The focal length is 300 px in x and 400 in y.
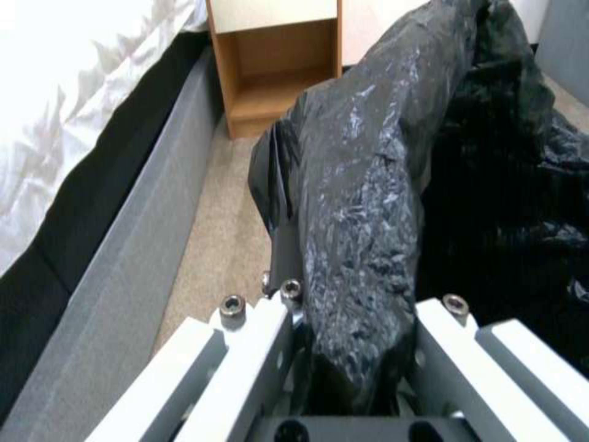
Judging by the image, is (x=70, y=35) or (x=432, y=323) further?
(x=70, y=35)

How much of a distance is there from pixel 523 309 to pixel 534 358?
171 millimetres

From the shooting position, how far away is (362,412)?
75 millimetres

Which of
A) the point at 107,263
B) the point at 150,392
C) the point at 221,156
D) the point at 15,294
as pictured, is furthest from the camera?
the point at 221,156

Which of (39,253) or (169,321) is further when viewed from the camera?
(169,321)

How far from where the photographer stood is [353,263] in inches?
3.28

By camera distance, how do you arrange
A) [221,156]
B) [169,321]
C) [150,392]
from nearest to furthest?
[150,392] < [169,321] < [221,156]

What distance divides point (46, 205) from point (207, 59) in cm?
83.5

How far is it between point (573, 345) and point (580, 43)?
1.20 meters

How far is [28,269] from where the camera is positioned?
37.6cm

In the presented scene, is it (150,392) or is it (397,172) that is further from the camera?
(397,172)

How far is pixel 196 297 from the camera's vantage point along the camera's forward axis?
667 mm

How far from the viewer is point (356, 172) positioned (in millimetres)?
92

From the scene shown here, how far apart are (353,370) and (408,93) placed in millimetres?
68

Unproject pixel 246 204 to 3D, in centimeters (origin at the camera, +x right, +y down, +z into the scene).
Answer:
(-13.2, -3.5, 84.9)

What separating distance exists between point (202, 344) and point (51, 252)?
17.83 inches

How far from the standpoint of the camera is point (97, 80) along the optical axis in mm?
433

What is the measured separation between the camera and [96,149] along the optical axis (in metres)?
0.51

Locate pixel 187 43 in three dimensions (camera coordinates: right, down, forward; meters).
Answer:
(-0.343, -0.432, 0.970)

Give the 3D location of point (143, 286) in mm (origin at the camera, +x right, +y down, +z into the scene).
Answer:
(-284, 95, 569)

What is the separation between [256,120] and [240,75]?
0.851 ft

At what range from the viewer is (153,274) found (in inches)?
23.63

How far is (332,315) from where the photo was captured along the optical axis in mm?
80
